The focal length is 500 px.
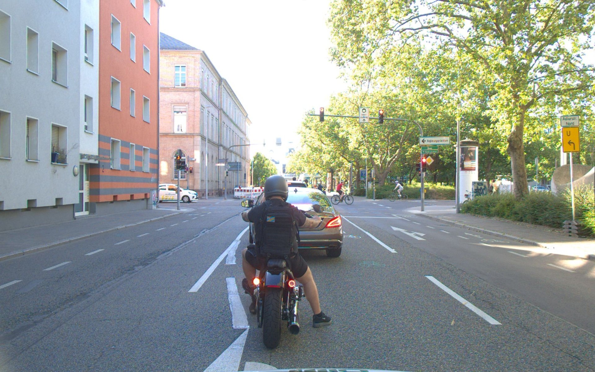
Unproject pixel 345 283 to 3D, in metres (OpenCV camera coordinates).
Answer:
(0.67, 1.49, 7.80)

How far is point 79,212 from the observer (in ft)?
68.1

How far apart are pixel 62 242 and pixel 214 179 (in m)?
43.9

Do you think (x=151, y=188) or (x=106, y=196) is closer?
(x=106, y=196)

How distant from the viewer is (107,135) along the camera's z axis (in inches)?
892

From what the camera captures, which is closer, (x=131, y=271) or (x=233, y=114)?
(x=131, y=271)

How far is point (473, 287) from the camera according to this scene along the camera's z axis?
303 inches

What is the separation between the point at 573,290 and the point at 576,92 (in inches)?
627

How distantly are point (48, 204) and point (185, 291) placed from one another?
40.0ft

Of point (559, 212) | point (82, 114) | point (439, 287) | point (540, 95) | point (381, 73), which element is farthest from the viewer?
point (381, 73)

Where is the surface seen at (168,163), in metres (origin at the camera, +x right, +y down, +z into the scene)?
(-12.89, -1.77, 48.06)

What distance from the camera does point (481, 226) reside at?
1915cm

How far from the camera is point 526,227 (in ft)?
58.9

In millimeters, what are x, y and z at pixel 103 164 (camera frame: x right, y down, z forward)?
(-8843, -796, 22218)

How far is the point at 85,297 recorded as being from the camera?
7.05 m

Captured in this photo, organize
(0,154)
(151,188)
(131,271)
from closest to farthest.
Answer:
(131,271), (0,154), (151,188)

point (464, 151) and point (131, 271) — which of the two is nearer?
point (131, 271)

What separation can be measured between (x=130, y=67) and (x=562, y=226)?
21013 mm

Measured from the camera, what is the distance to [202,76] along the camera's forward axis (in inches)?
1936

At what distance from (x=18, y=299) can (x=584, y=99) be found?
840 inches

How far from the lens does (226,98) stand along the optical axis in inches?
2596

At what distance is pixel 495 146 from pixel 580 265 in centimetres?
1244

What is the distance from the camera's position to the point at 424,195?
5212cm
